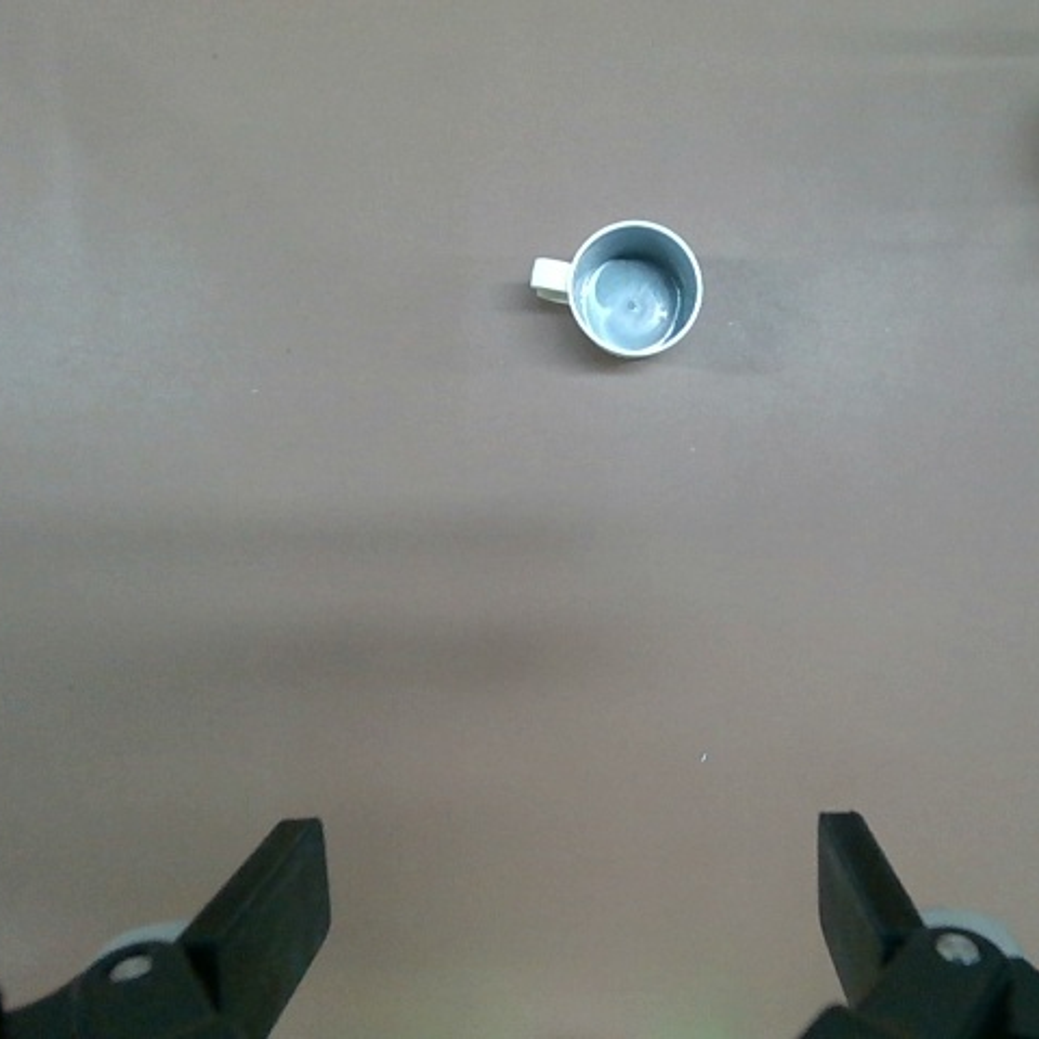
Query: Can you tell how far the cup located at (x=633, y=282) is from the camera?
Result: 59.6 cm
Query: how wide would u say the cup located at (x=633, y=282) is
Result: 9.0 cm
